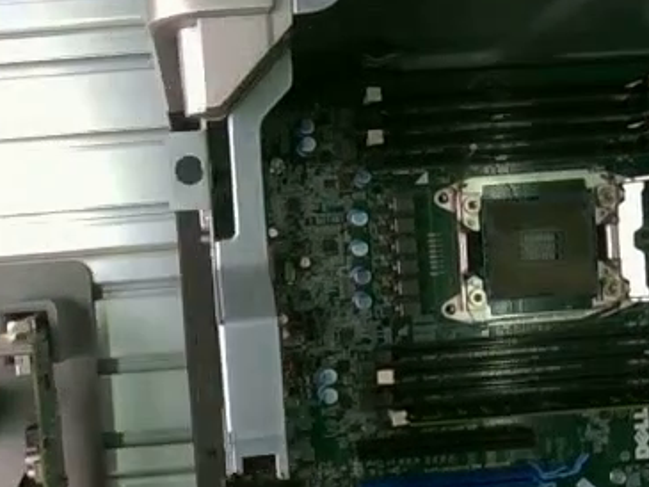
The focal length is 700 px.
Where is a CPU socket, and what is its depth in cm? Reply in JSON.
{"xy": [536, 230], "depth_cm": 35.2}
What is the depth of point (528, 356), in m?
0.35
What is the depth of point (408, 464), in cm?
35.5
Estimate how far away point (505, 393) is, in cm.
35.4
